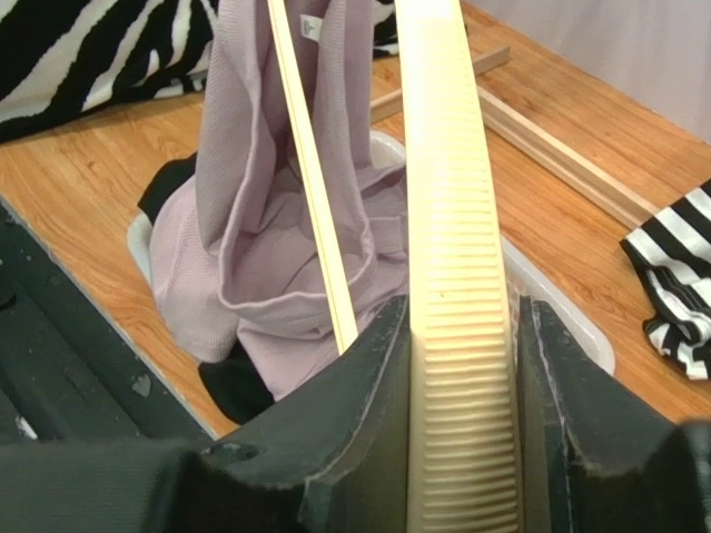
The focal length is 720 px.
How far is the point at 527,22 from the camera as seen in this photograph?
1.03 meters

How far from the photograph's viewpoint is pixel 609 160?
2.827ft

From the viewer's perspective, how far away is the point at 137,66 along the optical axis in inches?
32.87

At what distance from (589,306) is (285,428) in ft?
2.21

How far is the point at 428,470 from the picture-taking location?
0.389 feet

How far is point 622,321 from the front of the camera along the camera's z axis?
2.292 feet

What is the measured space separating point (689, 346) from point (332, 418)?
0.64 metres

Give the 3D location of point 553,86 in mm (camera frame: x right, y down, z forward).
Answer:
(277, -252, 962)

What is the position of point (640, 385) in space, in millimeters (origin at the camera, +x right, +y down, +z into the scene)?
(268, 113, 650)

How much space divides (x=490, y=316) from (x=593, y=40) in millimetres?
944

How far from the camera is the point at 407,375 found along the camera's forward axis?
122mm

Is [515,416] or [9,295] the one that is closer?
[515,416]

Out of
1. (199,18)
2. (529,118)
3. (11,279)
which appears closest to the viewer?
(11,279)

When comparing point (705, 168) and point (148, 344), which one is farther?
point (705, 168)

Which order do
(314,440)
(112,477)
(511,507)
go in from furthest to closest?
(511,507)
(314,440)
(112,477)

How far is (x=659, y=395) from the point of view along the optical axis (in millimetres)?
645

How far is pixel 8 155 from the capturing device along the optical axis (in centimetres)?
81.9

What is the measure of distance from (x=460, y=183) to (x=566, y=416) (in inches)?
2.33

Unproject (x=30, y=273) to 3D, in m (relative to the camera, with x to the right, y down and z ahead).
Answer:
(-0.298, 0.005, 0.721)

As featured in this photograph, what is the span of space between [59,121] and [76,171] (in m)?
0.08

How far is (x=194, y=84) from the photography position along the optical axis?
899 millimetres

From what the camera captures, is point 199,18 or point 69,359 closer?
point 69,359

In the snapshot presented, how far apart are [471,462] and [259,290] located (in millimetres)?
343
